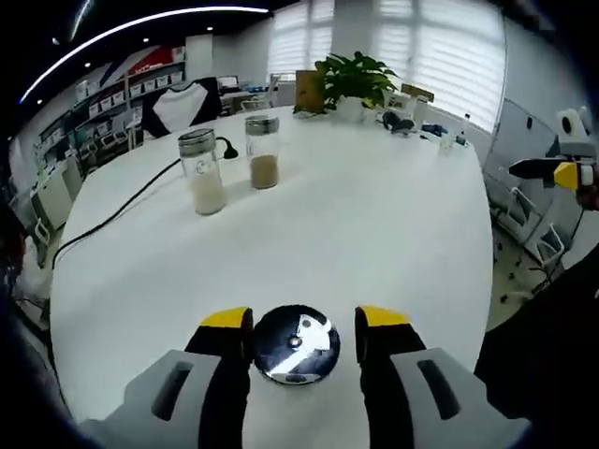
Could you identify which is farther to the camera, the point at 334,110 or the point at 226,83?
the point at 226,83

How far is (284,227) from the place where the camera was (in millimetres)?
265

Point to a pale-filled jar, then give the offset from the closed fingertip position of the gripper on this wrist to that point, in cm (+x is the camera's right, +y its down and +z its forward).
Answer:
(203,173), offset (-13.7, -11.7, 11.3)

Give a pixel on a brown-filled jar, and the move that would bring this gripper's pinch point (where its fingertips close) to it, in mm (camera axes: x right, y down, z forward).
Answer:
[263, 153], offset (-66, -162, 177)

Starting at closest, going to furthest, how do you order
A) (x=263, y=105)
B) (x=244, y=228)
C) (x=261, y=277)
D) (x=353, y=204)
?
(x=261, y=277) < (x=244, y=228) < (x=353, y=204) < (x=263, y=105)

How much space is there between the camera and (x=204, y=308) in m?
0.168

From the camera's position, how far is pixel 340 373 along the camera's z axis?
0.130 meters

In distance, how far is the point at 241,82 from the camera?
2.624m

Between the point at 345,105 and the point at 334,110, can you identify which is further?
the point at 334,110

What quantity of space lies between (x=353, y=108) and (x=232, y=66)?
15.459 ft

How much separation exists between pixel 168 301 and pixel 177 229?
0.120m

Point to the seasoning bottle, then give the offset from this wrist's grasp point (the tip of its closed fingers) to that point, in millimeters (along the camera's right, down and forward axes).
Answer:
(296,343), offset (-2, 7, -44)

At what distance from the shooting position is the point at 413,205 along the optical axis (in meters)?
0.325

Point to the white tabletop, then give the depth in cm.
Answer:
(374, 215), 29.5 cm

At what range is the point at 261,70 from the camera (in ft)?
10.480

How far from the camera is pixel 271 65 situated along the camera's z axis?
2.937 m

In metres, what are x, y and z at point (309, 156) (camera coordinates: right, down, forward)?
(0.008, -0.158, 0.457)

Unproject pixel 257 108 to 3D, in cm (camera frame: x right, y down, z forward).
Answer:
(-62.3, -148.4, 219.4)

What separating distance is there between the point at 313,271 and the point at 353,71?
33.98 inches

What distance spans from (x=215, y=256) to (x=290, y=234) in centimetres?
10.0

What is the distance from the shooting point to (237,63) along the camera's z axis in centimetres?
348.1
